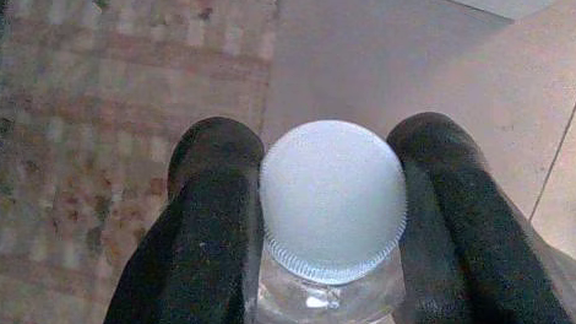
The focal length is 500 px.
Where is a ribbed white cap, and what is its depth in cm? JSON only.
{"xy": [333, 201], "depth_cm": 8.5}
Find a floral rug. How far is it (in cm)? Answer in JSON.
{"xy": [106, 135], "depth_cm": 71.2}
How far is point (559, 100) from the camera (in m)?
0.641
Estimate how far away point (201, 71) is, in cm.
69.2
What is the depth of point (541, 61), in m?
0.640
